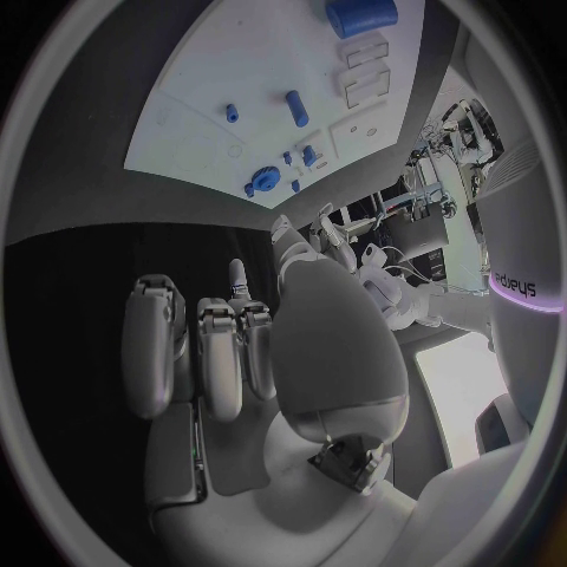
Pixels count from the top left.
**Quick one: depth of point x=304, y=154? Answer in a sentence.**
Relative to the camera, point x=304, y=154 sits at a depth of 25 centimeters.

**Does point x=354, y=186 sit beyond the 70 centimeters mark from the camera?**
No.

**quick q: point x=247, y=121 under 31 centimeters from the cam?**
Yes.

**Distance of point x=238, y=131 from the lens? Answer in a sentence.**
Point x=238, y=131 sits 17 centimeters from the camera.

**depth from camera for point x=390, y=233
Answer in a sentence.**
Point x=390, y=233 is at a depth of 133 centimeters.

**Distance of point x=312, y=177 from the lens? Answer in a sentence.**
The distance between the camera and point x=312, y=177 comes out to 37 centimeters.

